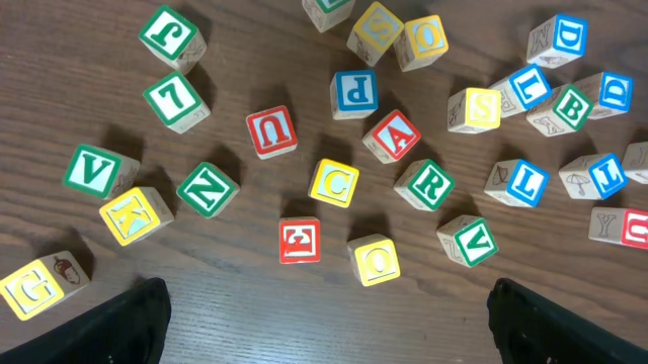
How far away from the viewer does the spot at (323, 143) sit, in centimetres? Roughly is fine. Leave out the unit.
27
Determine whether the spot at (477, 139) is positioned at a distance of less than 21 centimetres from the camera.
no
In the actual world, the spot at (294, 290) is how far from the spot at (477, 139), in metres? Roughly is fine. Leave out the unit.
0.20
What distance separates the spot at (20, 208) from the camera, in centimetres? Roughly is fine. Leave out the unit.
24
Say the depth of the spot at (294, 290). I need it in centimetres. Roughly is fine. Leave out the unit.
26
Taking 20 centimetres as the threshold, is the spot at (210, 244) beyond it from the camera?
yes
